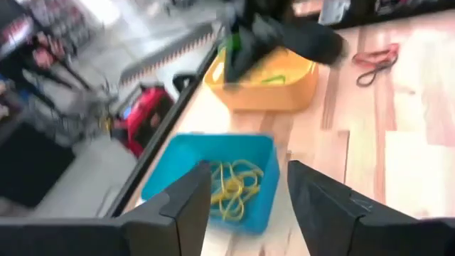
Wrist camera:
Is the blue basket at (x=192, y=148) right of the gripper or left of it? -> left
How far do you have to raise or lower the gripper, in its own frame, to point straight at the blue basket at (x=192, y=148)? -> down 4.5 inches
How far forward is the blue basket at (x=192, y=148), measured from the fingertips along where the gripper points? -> 10.8 inches
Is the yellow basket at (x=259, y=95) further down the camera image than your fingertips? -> no
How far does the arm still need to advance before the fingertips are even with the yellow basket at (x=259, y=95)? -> 11.5 inches
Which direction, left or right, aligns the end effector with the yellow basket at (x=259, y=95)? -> right
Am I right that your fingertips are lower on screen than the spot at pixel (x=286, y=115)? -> yes
